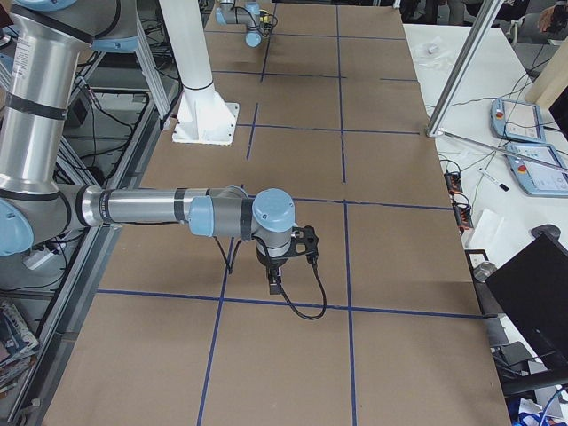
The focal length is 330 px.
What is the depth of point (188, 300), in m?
1.021
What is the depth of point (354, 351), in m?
0.934
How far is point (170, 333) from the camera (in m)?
0.963
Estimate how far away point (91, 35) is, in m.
0.568
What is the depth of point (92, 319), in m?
0.987
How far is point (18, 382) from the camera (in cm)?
151.4
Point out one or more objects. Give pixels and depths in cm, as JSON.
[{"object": "black monitor", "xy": [532, 285], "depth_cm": 82.3}, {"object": "aluminium frame post", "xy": [486, 14], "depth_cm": 101.6}, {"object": "silver metal cylinder", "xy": [481, 272], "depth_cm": 108.0}, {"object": "clear plastic bags", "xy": [431, 56], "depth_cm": 195.3}]
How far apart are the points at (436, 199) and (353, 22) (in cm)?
139.3
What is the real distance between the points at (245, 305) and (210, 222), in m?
0.500
